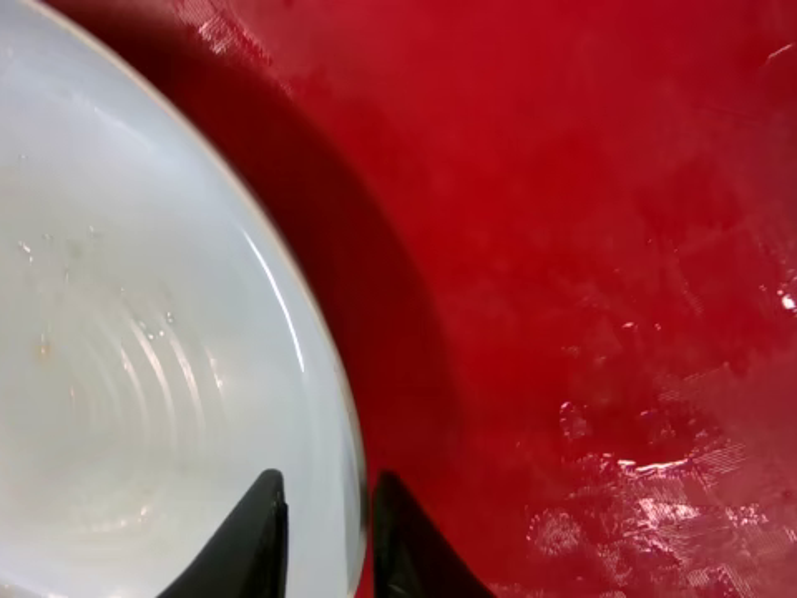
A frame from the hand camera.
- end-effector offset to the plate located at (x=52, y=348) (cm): left by 6, up by 1, forward by 3
